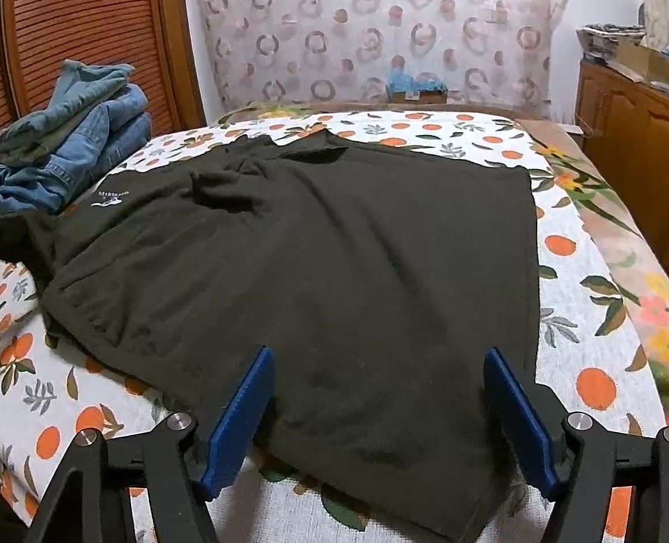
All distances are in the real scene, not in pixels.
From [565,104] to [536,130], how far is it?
93.6 cm

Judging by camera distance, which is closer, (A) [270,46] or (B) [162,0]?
(B) [162,0]

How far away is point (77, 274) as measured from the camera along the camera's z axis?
0.201 metres

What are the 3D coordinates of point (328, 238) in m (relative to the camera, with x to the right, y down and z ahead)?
(-0.003, -0.018, 0.197)

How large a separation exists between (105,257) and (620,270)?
74.9cm

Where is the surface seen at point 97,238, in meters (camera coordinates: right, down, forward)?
(-0.186, -0.023, 0.231)

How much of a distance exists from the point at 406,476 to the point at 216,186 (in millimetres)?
235

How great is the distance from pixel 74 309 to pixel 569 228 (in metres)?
0.315

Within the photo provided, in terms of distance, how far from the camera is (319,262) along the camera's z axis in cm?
18.2

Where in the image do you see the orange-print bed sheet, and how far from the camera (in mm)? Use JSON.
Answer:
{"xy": [583, 373], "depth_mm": 114}

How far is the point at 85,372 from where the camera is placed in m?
0.155

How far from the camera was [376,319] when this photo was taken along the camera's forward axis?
0.151 meters

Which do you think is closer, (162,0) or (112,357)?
(112,357)

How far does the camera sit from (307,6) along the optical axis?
5.561ft

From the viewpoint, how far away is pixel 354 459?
4.24 inches

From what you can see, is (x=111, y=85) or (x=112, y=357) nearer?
(x=112, y=357)

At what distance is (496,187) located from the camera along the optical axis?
8.94 inches

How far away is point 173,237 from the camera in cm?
21.8
